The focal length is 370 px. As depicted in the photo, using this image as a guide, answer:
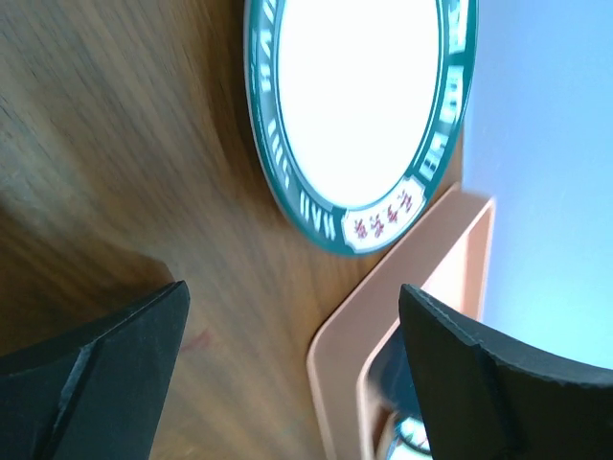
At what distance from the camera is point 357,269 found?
25.7 cm

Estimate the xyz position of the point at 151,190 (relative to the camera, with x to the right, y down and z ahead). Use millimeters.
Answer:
(-58, -16, 135)

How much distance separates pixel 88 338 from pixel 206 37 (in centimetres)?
10.8

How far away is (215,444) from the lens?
0.194m

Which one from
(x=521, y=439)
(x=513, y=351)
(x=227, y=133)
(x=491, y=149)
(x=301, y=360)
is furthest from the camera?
(x=491, y=149)

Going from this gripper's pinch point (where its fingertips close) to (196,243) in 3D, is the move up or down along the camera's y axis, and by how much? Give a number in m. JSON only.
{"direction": "up", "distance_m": 0.020}

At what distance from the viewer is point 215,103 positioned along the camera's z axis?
0.475ft

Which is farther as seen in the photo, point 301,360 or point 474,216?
point 474,216

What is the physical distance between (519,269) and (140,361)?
387mm

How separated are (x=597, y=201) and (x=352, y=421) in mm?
261

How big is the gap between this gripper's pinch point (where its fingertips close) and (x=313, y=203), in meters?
0.051

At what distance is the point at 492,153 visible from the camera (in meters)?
0.336

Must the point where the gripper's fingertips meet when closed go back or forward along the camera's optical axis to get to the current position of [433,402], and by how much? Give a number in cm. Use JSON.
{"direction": "back", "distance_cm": 4.1}

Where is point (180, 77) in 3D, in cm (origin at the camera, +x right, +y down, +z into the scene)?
(-4.7, -5.5, 13.2)

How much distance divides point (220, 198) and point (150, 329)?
63 mm

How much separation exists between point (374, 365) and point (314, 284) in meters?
0.085

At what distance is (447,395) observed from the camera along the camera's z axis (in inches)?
3.79

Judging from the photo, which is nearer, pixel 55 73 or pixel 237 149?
pixel 55 73

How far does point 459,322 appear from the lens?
0.104 m

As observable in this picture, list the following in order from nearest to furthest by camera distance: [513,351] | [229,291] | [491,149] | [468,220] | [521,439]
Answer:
[521,439]
[513,351]
[229,291]
[468,220]
[491,149]

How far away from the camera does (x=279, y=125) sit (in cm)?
15.4

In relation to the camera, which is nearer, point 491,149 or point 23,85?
point 23,85

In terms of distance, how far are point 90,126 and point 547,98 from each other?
309mm

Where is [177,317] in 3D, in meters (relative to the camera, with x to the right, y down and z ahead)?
(-0.049, 0.031, 0.136)

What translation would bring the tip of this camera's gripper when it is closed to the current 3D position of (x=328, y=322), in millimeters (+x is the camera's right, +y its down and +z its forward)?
(18, 34, 95)

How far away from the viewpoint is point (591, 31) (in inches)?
9.68

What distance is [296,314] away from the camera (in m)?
0.218
